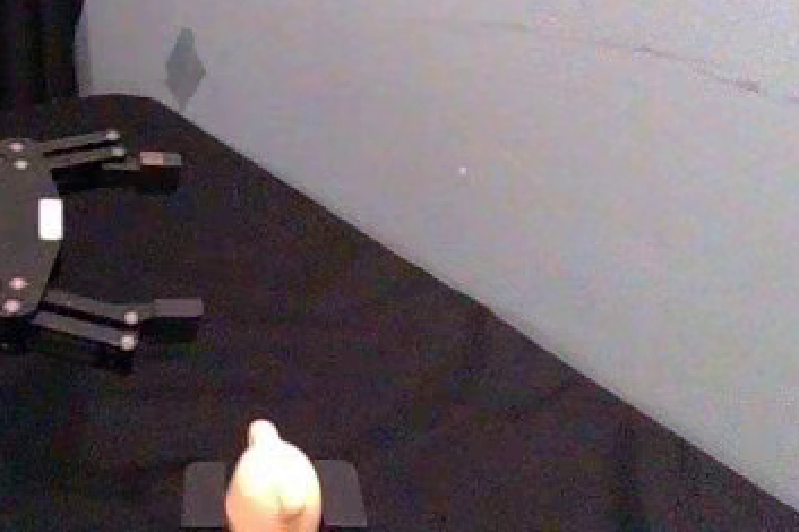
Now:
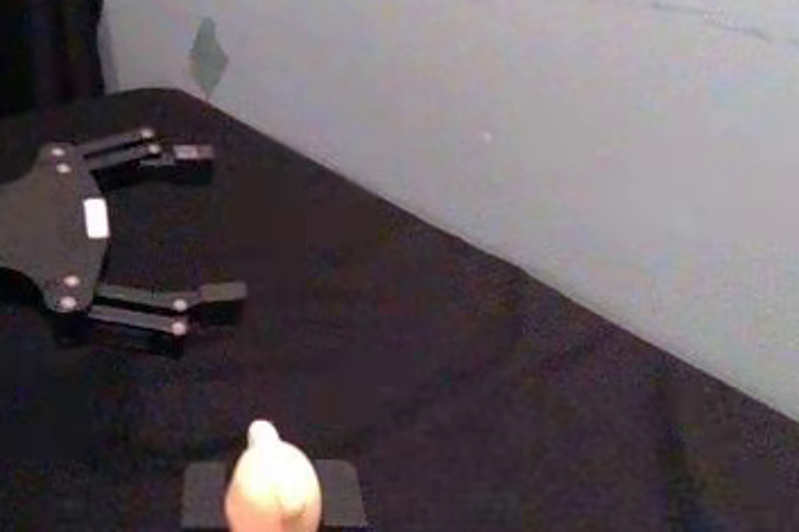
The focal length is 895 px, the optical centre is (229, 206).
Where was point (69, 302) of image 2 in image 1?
[13, 305]
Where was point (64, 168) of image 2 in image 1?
[21, 165]
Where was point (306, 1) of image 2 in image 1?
[289, 18]
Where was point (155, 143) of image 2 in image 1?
[119, 147]
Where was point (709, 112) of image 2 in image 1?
[692, 162]
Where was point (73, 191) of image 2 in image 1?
[29, 189]
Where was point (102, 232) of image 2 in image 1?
[56, 234]
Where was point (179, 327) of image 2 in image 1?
[129, 341]
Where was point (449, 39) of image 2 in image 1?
[431, 68]
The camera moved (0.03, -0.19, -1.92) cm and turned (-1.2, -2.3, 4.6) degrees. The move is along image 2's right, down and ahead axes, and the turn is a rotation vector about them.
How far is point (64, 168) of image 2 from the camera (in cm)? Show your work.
Same point in image 1: (21, 165)
Lens distortion: small
With the camera's turn undone = (21, 165) rotated by (1.2, 2.3, -4.6) degrees = (55, 162)
Shift in x = 55 − 64 = -9 px, too small to triangulate
Depth ≈ 37.7 cm
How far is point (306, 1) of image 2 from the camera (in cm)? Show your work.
Same point in image 1: (289, 18)
Lens distortion: small
With the camera's turn undone = (289, 18) rotated by (1.2, 2.3, -4.6) degrees = (309, -8)
Shift in y = -8 − 1 = -9 px, too small to triangulate
Depth ≈ 67.1 cm
